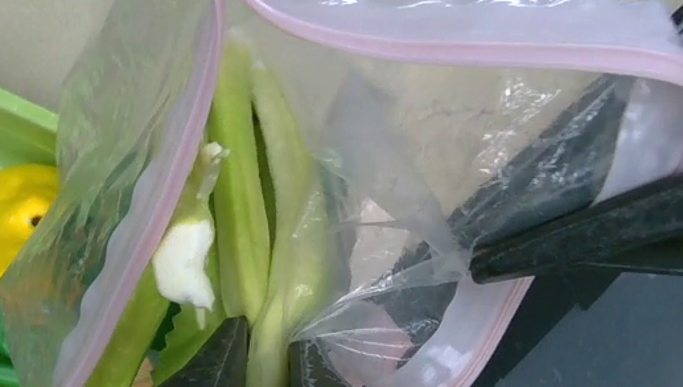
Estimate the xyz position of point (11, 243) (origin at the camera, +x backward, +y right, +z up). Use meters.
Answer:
(-0.249, -0.152, -0.023)

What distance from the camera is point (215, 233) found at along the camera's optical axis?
0.431ft

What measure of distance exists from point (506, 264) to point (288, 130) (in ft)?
0.185

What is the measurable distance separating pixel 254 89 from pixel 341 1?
35 mm

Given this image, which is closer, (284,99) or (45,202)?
(284,99)

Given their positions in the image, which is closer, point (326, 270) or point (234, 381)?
point (234, 381)

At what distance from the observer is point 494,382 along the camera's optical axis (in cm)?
44.3

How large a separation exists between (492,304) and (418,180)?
0.038 meters

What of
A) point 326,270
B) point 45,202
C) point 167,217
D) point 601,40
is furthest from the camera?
point 45,202

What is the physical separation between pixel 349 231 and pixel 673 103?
2.69 inches

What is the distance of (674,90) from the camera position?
3.95 inches

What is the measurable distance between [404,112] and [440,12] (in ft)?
0.069

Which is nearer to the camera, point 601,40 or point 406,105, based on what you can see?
point 601,40

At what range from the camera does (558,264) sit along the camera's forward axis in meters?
0.120

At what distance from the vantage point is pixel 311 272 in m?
0.133

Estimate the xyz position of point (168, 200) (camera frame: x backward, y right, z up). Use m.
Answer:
(-0.112, -0.035, -0.001)

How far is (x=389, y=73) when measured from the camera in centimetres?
11.2

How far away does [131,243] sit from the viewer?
0.381 feet

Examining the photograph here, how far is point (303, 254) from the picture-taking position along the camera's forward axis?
13.2 centimetres

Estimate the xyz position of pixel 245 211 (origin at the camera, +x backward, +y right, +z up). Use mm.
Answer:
(-129, -22, -4)

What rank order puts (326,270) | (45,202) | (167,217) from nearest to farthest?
1. (167,217)
2. (326,270)
3. (45,202)

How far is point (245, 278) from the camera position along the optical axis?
128mm

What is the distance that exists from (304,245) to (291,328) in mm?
19
